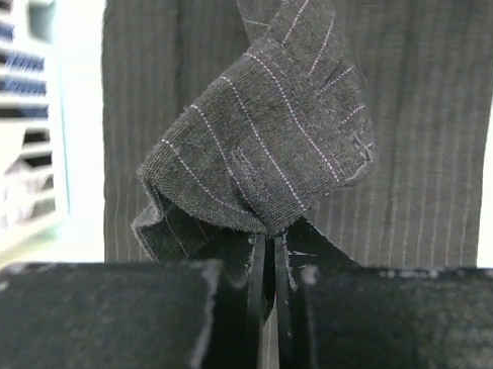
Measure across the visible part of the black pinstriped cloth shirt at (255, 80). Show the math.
Actual span ~ 34.7 cm
Endpoints: (104, 78), (492, 85)
Span in pixels = sqrt((492 - 104)**2 + (85 - 78)**2) = 388 px
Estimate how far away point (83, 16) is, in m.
0.384
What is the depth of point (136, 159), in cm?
37.8
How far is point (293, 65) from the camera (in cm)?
11.1
